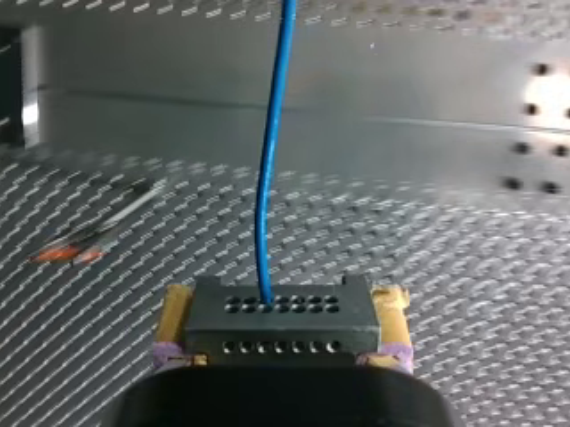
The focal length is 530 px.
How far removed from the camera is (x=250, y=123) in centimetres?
45.4

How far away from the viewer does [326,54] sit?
1.420 ft

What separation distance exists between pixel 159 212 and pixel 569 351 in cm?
38.8

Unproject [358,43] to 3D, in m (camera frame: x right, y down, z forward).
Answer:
(0.058, -0.134, 0.428)

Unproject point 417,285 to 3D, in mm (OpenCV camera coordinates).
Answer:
(118, 64, 479)

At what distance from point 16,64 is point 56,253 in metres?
0.217

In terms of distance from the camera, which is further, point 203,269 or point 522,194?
point 203,269

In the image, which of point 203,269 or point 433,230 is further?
point 203,269

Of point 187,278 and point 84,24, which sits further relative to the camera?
point 187,278

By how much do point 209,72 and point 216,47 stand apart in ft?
0.067

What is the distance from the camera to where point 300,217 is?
473mm

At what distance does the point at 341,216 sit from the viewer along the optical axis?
468 mm

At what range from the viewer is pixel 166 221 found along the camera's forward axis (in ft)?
1.592

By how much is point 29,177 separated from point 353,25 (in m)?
0.314

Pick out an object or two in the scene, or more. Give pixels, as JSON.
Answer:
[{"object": "black connector", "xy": [280, 322]}, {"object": "blue cable", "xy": [266, 178]}]

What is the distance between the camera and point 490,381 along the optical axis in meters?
0.497

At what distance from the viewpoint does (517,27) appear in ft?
1.357

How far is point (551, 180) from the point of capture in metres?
0.442
